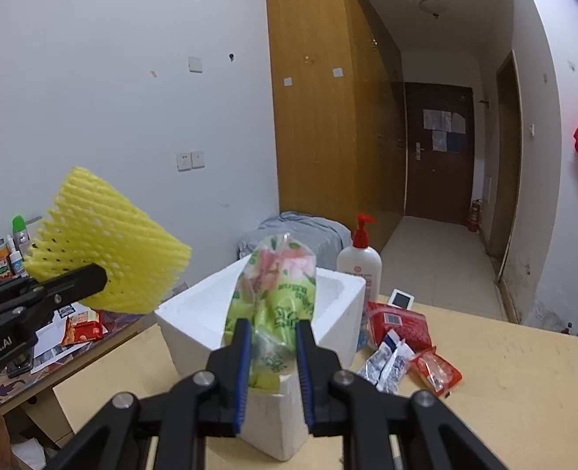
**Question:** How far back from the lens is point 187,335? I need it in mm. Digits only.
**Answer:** 222

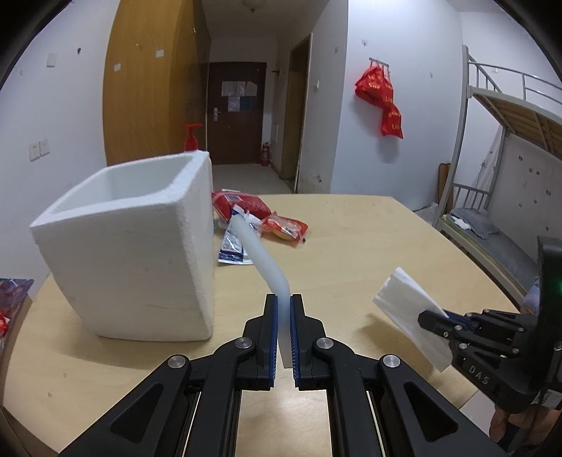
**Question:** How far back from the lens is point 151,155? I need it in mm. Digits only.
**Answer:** 1321

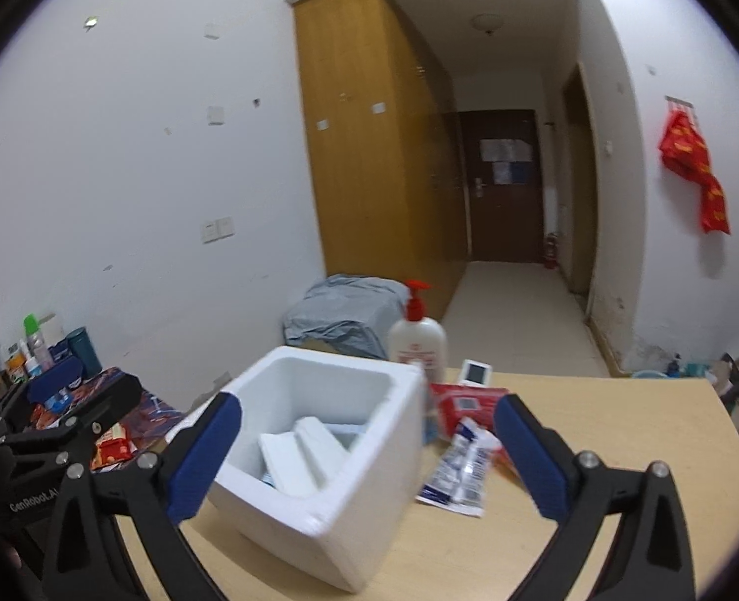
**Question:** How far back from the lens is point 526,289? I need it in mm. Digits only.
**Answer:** 2813

